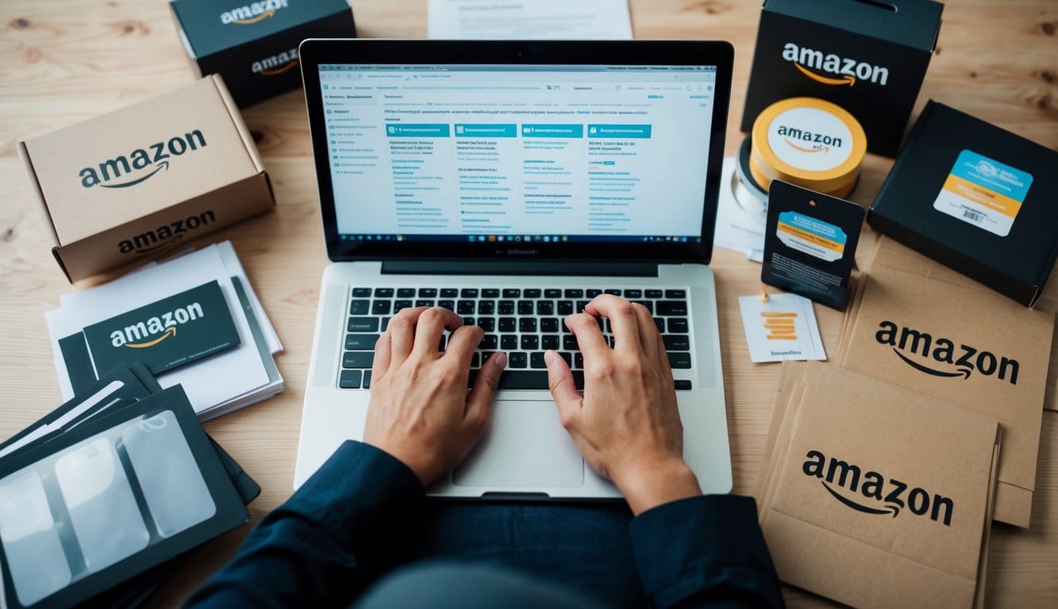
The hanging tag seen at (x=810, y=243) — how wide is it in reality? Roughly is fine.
Roughly 8cm.

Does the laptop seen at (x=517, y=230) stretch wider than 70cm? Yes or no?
no

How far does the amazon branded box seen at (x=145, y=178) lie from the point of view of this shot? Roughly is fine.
Depth: 94cm.

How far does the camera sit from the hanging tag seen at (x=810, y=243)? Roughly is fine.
The camera is 89cm from the hanging tag seen at (x=810, y=243).

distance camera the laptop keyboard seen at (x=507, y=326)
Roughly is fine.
It's 90cm away.

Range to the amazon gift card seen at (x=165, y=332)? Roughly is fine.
It's 91cm away.

